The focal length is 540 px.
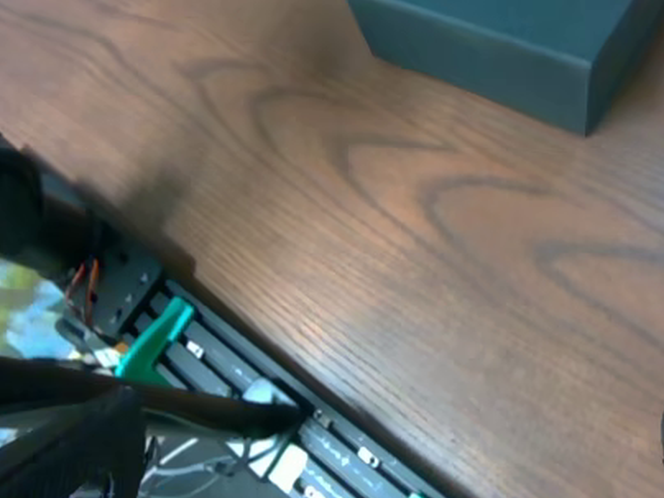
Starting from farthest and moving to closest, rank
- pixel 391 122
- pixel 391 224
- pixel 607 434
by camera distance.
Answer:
pixel 391 122
pixel 391 224
pixel 607 434

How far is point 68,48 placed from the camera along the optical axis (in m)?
0.668

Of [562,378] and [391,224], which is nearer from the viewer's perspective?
[562,378]

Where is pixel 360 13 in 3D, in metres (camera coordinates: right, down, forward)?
(0.023, -0.185, 0.413)

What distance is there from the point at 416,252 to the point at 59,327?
0.276 meters

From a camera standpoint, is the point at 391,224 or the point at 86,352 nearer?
the point at 391,224

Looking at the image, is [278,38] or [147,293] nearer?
[147,293]

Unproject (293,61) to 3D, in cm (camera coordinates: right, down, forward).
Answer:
(-3.5, -17.9, 51.0)

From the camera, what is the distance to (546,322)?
33.4 cm

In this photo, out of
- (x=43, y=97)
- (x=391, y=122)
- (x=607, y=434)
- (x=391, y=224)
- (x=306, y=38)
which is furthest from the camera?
(x=43, y=97)

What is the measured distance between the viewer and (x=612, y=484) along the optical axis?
0.948ft

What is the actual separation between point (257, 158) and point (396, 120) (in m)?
0.131

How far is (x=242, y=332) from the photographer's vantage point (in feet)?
1.394

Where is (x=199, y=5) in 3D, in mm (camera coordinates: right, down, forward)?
(-144, -269, 599)

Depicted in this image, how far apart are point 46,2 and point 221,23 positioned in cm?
30.8

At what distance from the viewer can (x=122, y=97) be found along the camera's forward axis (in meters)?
0.592

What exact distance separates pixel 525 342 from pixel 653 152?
0.526 ft

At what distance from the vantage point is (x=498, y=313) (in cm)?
34.9

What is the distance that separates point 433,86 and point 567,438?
0.938ft

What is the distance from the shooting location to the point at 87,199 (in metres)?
0.552

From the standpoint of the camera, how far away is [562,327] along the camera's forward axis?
0.329m

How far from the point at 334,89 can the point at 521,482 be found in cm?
34.7

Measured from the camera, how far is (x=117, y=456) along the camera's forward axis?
93 mm
